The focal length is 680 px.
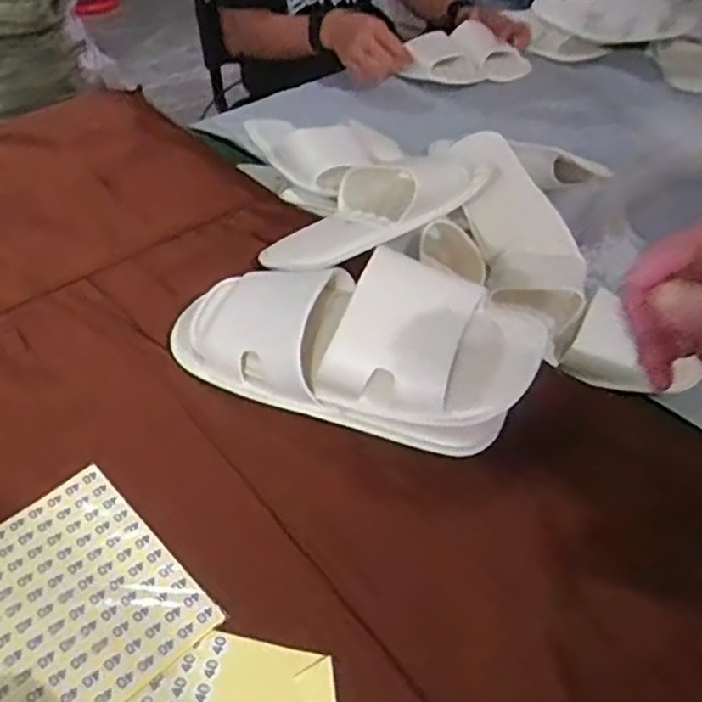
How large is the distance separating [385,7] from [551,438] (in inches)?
64.39

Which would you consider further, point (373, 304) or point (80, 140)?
point (80, 140)

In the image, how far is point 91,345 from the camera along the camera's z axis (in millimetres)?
574

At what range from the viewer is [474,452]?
478 mm

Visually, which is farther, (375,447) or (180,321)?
(180,321)

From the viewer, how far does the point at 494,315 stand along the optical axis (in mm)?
516

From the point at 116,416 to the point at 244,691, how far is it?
24.5 cm

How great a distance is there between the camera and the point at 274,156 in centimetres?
83.1

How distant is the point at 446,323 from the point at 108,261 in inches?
14.60

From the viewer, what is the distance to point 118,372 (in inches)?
21.78

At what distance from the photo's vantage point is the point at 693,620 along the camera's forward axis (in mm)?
403

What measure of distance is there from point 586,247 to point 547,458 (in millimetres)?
513

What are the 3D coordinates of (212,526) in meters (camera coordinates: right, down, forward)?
(-0.093, 0.118, 0.442)

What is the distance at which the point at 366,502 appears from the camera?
45.9 cm

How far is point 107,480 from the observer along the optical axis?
0.47 metres

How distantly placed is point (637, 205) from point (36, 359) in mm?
709

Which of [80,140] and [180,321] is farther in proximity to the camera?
[80,140]

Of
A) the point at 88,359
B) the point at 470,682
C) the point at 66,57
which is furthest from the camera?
the point at 66,57

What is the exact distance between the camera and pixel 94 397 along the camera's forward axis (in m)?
0.54

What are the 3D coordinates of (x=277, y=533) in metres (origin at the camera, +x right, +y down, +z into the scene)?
(-0.049, 0.121, 0.440)

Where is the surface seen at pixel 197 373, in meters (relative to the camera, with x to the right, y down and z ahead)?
(-0.125, 0.019, 0.543)

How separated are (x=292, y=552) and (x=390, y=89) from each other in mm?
1061

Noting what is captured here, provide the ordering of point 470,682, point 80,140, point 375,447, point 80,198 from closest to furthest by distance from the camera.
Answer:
point 470,682, point 375,447, point 80,198, point 80,140
